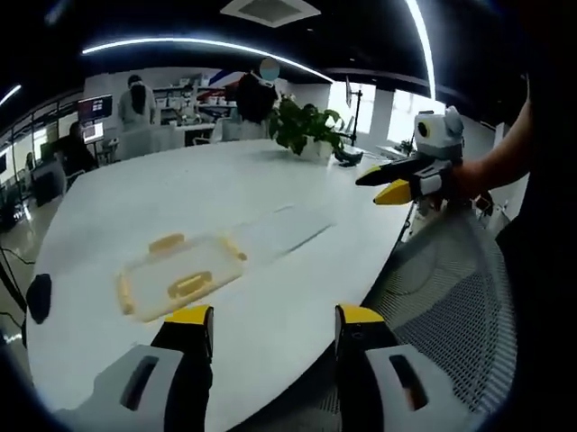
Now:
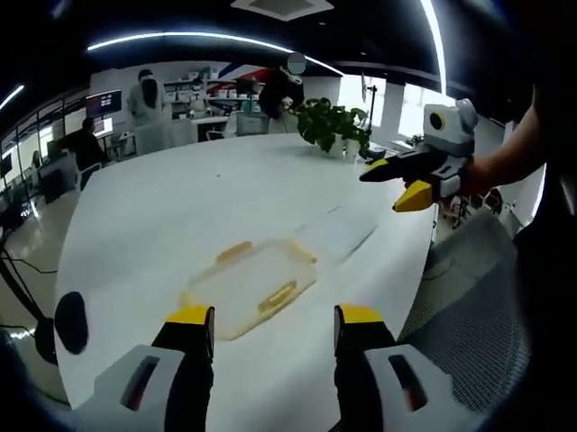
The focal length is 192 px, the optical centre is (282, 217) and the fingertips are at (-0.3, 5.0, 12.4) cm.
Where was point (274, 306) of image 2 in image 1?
[188, 294]
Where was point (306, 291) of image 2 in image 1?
[230, 283]
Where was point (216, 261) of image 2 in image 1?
[149, 250]
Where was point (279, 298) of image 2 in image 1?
[190, 286]
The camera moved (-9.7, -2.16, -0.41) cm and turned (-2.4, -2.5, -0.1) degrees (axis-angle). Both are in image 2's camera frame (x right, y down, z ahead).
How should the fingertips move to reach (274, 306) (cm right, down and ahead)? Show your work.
In image 1: (188, 294)
Lens distortion: too large to triangulate
Depth ≈ 21.2 cm
Right of the camera ≈ -1.0 cm
Down from the camera ≈ 10.6 cm
Offset = (right, down, depth) - fingertips = (-1.0, 10.6, 21.2) - (-0.3, 5.0, 12.4) = (-0.7, 5.6, 8.8) cm
Would closing now pinch that exact spot? no
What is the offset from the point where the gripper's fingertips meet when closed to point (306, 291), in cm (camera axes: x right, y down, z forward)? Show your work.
In image 1: (230, 283)
Lens distortion: too large to triangulate
Depth ≈ 25.2 cm
Right of the camera ≈ 3.4 cm
Down from the camera ≈ 10.2 cm
Offset = (right, down, depth) - fingertips = (3.4, 10.2, 25.2) - (-0.3, 5.0, 12.4) = (3.7, 5.2, 12.8) cm
Would closing now pinch that exact spot? no
